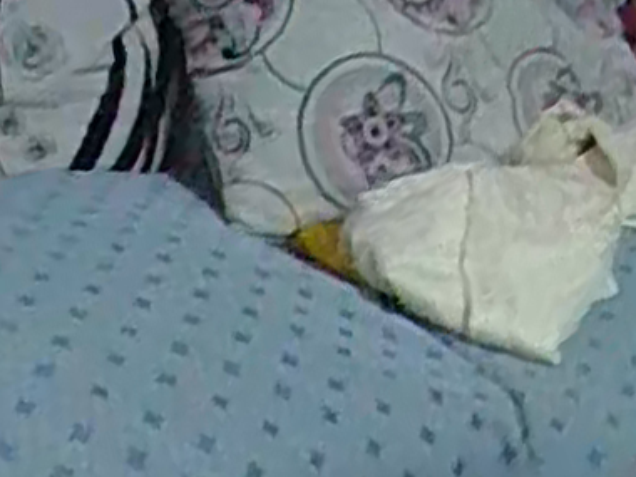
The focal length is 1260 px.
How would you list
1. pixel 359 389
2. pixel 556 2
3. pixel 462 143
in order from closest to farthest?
pixel 359 389 → pixel 462 143 → pixel 556 2

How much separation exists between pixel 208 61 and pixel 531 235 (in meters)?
0.424

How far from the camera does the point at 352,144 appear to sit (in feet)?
4.815

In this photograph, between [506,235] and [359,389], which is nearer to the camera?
[359,389]

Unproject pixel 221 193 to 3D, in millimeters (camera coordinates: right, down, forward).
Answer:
(-107, -51, 1413)

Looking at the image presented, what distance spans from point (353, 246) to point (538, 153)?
11.74 inches

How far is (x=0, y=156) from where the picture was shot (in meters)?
1.462

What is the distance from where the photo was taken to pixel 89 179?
4.505ft

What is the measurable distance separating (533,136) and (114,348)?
27.03 inches

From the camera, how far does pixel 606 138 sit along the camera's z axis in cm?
154.1

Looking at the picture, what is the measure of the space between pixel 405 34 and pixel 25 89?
0.454 meters

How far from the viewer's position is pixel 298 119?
1441mm

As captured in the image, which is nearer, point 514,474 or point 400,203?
point 514,474

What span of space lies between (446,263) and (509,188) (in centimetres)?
13.0

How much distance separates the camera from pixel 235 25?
1469 millimetres

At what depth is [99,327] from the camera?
1.065 metres

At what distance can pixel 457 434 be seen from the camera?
3.719ft

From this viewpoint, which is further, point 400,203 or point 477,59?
point 477,59

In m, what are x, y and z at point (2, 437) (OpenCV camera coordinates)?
(-0.229, 0.145, 0.933)

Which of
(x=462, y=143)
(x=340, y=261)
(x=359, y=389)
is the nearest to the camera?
(x=359, y=389)

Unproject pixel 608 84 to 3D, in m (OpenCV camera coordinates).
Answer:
(0.384, -0.204, 1.648)

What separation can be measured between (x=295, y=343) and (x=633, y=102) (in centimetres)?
72.8

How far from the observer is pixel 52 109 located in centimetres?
147.0
